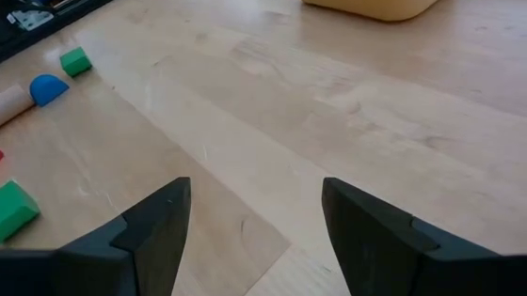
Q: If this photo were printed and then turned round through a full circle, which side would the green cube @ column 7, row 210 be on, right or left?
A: left
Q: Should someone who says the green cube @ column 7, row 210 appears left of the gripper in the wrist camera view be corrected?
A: no
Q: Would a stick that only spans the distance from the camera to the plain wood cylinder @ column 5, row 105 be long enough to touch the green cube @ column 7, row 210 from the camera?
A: yes
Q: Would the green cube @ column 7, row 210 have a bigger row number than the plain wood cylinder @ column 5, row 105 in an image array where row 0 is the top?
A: yes
